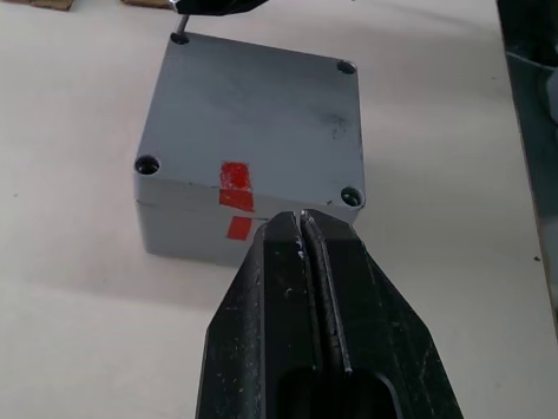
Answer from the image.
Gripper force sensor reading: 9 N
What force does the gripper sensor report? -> 9 N
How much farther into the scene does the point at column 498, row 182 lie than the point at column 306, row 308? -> 7.2 inches.
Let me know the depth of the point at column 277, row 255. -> 3.0 inches.
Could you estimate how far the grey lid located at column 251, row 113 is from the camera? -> 6.5 inches.
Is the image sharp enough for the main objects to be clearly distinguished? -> Yes, the main objects are reasonably sharp and easy to distinguish.
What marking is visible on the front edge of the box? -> Red patches resembling tape
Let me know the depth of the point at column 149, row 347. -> 6.8 inches.
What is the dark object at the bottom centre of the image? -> The gripper's black jaws
